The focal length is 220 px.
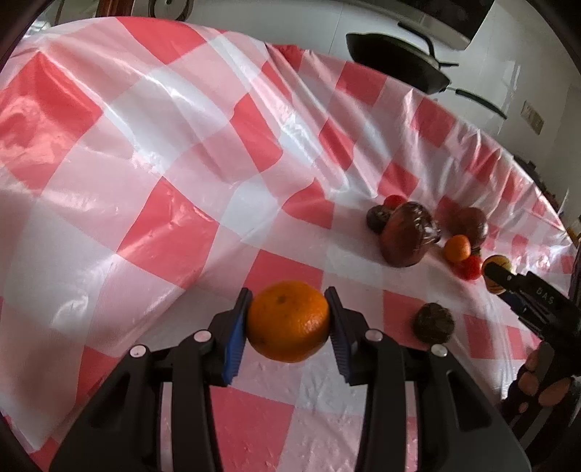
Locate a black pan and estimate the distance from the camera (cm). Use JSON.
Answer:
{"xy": [396, 62], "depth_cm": 35.1}

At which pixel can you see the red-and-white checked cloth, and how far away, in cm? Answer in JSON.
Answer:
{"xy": [145, 145], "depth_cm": 9.5}

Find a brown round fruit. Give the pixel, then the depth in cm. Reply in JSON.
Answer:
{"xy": [434, 323], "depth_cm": 14.4}

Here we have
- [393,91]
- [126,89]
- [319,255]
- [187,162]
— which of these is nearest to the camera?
[126,89]

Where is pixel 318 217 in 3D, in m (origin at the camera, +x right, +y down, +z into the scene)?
(0.030, -0.023, 0.235)

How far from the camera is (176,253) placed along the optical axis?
128 mm

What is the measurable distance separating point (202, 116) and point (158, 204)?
60 mm

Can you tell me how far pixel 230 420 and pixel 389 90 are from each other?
357 millimetres

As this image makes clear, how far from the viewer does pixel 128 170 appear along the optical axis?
0.300ft

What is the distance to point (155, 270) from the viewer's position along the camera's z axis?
0.377 feet

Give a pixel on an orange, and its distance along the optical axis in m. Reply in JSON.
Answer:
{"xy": [289, 321], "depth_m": 0.090}

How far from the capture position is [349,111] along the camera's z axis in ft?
0.830

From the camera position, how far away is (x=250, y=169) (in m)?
0.163

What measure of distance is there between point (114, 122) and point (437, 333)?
0.833 ft

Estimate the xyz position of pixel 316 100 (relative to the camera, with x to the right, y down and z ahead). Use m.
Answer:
(0.035, -0.180, 0.248)

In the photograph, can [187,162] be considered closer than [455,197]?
Yes

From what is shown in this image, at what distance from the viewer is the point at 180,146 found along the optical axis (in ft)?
0.371

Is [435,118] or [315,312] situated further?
[435,118]

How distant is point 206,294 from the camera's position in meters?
0.143

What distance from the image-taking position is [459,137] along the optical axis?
0.224m

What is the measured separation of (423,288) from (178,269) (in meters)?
0.220
